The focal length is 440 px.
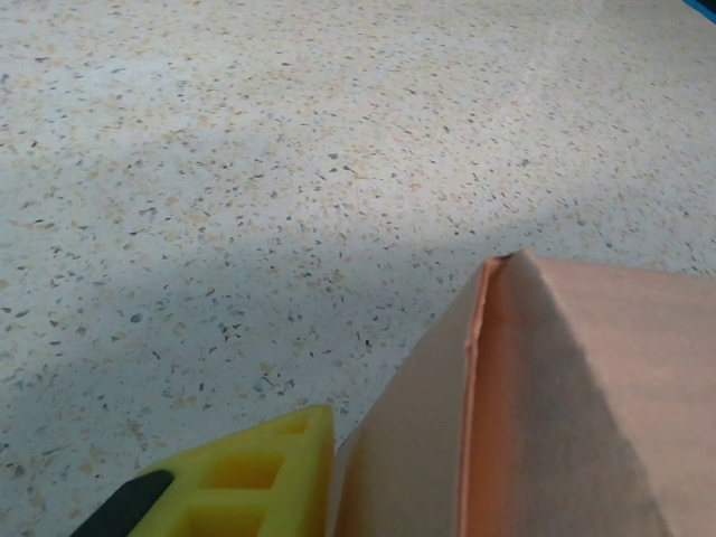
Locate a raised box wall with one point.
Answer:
[559, 414]

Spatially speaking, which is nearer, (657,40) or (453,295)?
(453,295)

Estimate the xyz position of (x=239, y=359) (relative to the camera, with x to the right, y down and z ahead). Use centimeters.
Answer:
(-3.8, 3.0, 14.0)

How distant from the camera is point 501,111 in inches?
10.21

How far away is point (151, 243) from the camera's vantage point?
0.509 feet

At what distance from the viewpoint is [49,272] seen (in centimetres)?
14.0

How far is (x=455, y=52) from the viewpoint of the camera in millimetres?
285

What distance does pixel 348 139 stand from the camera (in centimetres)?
21.1

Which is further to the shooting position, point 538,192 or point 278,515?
point 538,192

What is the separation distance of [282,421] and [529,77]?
0.293 meters

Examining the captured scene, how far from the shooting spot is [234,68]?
0.219m

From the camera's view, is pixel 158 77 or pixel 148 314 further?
pixel 158 77

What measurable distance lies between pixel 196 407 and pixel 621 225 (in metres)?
0.222

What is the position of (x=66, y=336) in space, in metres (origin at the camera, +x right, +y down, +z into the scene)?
(-0.089, 0.021, 0.131)

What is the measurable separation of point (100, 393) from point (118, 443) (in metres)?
0.016

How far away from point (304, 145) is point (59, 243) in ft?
0.347

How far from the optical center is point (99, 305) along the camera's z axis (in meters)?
0.138

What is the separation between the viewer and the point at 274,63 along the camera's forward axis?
9.05 inches
